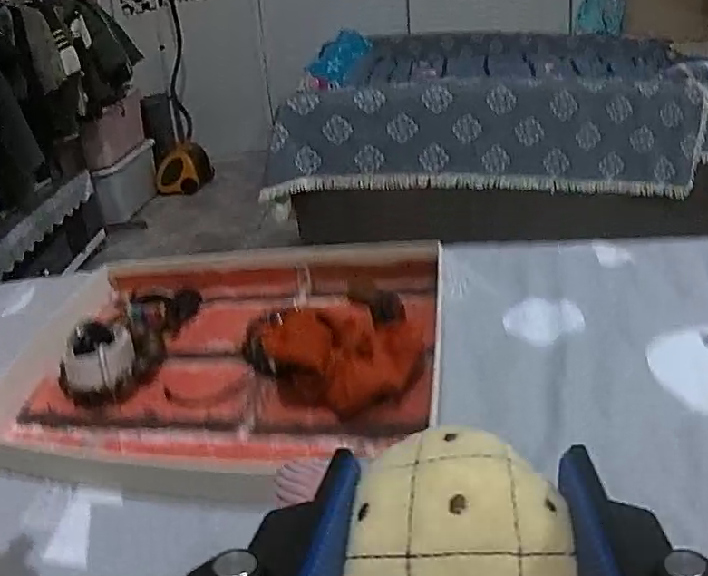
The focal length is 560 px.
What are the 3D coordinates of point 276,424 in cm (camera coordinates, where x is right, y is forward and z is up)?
(-5.1, 34.5, -8.5)

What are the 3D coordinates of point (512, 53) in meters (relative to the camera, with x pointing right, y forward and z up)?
(0.877, 2.970, 1.385)

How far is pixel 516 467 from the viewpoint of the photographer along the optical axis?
98 mm

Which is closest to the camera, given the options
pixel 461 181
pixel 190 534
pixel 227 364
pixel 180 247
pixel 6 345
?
pixel 190 534

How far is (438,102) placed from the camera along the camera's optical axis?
148.2 cm

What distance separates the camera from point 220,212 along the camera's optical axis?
9.323ft

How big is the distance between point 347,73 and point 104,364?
2433 mm

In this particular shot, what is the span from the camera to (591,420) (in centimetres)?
29.7

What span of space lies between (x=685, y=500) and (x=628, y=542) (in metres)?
0.217

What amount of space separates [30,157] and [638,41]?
10.659 ft

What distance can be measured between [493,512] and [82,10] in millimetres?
2772

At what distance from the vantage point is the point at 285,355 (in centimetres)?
33.1

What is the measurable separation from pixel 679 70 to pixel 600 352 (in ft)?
7.799

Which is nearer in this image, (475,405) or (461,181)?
(475,405)

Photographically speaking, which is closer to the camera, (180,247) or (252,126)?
(180,247)

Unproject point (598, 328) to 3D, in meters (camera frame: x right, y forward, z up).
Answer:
(0.174, 0.371, -0.029)

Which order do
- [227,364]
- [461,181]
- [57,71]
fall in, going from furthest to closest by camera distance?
[57,71]
[461,181]
[227,364]

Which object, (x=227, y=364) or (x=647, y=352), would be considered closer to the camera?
(x=647, y=352)

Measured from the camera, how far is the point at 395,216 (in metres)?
1.668

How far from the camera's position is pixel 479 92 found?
1.459 metres

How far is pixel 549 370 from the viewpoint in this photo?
34.3 centimetres

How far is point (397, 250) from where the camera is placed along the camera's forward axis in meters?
0.464

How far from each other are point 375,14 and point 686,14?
203.5 cm
